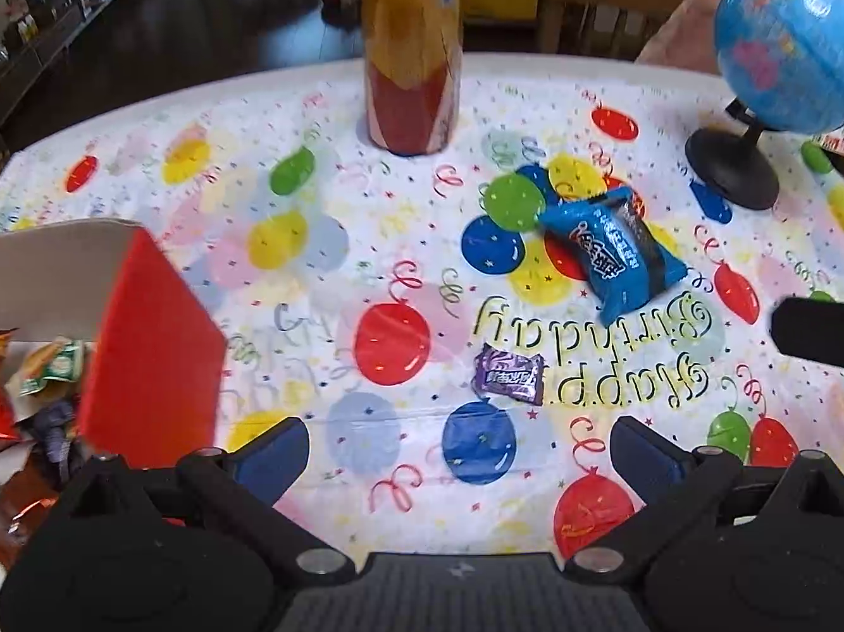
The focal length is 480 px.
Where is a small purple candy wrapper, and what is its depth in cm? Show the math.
Pixel: (508, 377)
Endpoints: (475, 367), (543, 381)
Size in pixels = √((543 - 475)² + (381 - 367)²) = 69 px
Physical size ≈ 3.8 cm
Distance = focal length · physical size / size in pixels = 480 · 3.8 / 69 = 26.4 cm
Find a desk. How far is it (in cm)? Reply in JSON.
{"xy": [338, 291], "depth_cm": 27.5}
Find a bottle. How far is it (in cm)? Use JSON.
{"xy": [412, 40], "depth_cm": 25.7}
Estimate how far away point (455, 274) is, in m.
0.286
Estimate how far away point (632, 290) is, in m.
0.267
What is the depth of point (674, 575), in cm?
5.2
